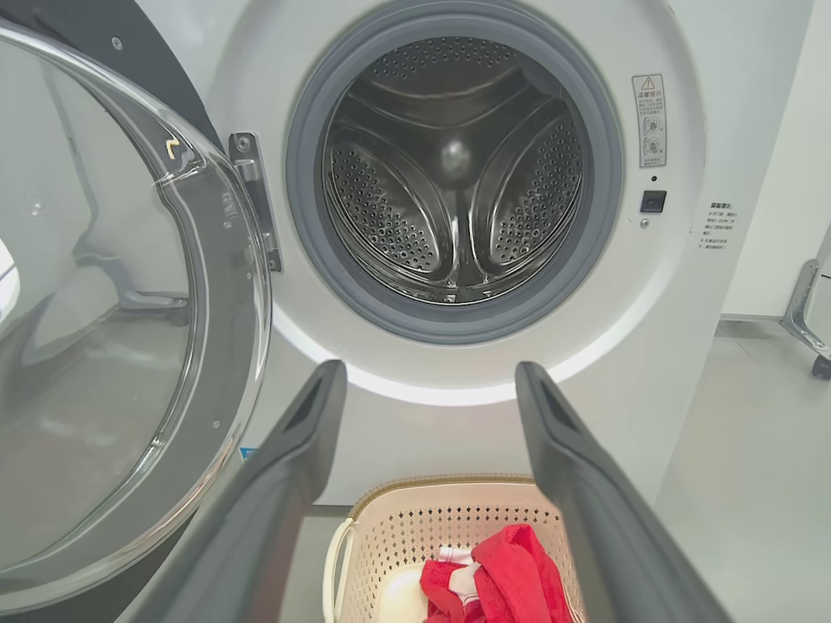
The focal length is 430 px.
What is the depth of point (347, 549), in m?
0.421
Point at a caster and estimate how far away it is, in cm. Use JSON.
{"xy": [825, 366], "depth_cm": 90.0}
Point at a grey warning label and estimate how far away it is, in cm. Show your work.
Position in the image: (648, 83)
Endpoints: (647, 75), (655, 166)
Size in pixels = √((655 − 647)² + (166 − 75)²) = 91 px
Actual size ≈ 7.6 cm
Distance = focal length × actual size / size in pixels = 430 × 7.6 / 91 = 35.9 cm
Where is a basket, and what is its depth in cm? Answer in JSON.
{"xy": [421, 513], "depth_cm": 50.0}
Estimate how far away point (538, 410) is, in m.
0.085
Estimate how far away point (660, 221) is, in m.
0.403
